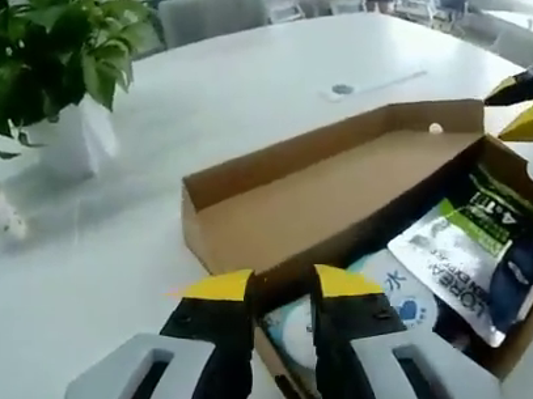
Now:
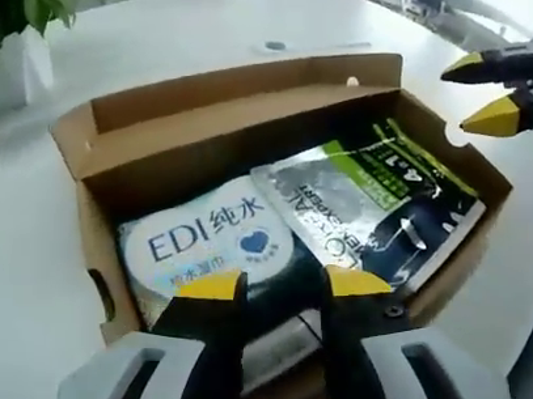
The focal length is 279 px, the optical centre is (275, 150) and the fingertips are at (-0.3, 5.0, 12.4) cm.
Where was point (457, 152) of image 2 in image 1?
out of view
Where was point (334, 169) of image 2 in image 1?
[452, 228]
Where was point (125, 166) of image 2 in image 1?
[290, 260]
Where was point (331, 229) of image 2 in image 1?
[463, 285]
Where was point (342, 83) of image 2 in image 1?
[424, 129]
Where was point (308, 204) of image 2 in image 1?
[441, 267]
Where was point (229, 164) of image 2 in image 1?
[364, 240]
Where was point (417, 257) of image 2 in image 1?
[524, 292]
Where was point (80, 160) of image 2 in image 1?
[204, 247]
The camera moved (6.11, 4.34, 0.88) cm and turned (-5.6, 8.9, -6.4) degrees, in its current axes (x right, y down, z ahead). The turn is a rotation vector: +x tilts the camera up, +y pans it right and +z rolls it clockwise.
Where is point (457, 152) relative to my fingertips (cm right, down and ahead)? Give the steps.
Match in image 1: out of view, so can't triangulate
Depth by eye ≈ 21.6 cm
Right of the camera ≈ 16.7 cm
Down from the camera ≈ 0.2 cm
From the fingertips = (right, down, depth) - fingertips = (16.7, 0.2, 21.6) - (-0.3, 5.0, 12.4) = (17.0, -4.8, 9.2) cm
Would the fingertips close on that exact spot? no
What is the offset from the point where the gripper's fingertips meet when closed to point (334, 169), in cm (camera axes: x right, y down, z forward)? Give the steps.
Match in image 1: (452, 228)
Lens distortion: too large to triangulate
Depth by eye ≈ 20.2 cm
Right of the camera = (x - centre x) × depth / focal length = (334 - 275) × 20.2 / 279 = 4.3 cm
Down from the camera = (y - centre y) × depth / focal length = (169 - 150) × 20.2 / 279 = 1.4 cm
From the fingertips = (right, down, depth) - fingertips = (4.3, 1.4, 20.2) - (-0.3, 5.0, 12.4) = (4.6, -3.6, 7.8) cm
Would the fingertips close on that exact spot? no
